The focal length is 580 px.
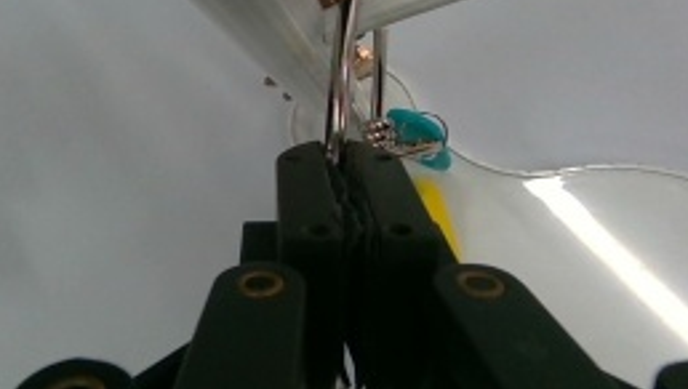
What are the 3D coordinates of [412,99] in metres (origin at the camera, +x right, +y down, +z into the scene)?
(0.029, -0.042, 0.257)

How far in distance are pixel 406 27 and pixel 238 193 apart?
0.357 feet

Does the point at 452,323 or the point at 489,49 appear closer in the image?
the point at 452,323

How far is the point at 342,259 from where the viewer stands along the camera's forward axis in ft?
0.272

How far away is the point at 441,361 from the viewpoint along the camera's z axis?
7.3 cm

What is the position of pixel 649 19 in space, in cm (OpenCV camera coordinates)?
(12.5, -7.3, 24.8)

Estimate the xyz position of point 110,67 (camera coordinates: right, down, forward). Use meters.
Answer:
(-0.121, -0.065, 0.286)

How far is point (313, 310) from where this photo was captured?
0.082 m

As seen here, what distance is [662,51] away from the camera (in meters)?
0.247

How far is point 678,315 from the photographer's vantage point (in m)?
0.232

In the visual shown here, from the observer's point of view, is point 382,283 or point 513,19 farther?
point 513,19

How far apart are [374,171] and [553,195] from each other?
0.154 m

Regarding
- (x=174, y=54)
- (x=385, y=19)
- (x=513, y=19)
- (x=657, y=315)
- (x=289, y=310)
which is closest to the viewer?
(x=289, y=310)

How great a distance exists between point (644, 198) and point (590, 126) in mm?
35

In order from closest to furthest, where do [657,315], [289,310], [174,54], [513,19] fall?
[289,310]
[657,315]
[513,19]
[174,54]

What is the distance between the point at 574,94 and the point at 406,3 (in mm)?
167

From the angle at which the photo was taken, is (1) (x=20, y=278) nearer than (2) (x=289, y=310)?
No

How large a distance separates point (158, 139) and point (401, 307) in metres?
0.225

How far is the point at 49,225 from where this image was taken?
287mm

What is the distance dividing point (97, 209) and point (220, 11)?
21.5cm

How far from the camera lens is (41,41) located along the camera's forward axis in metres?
0.294

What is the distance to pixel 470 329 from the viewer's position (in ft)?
0.216

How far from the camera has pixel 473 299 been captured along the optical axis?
0.072m
